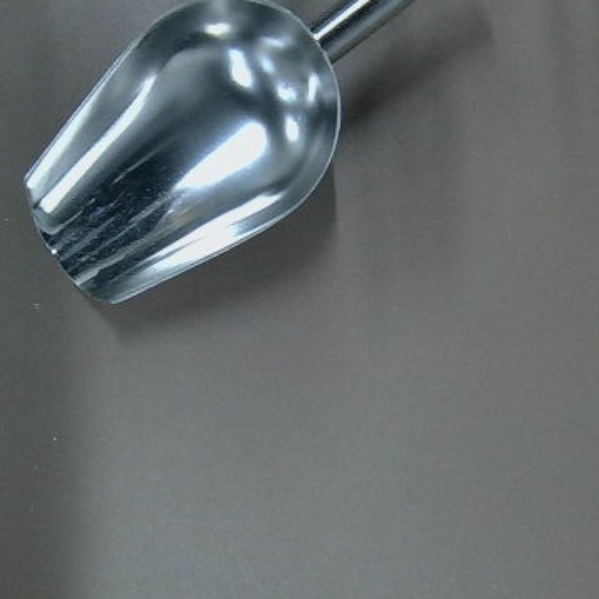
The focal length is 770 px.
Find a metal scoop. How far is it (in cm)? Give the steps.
Location: (207, 130)
Opposite edges: (148, 31), (323, 171)
Apparent size = √((323 − 148)² + (171 − 31)²) = 224 px
Actual size ≈ 9.5 cm
Depth = focal length × actual size ÷ apparent size = 770 × 9.5 ÷ 224 = 32.7 cm
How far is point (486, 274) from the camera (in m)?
0.37
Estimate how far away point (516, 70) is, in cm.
36.3
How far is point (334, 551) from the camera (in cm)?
37.0
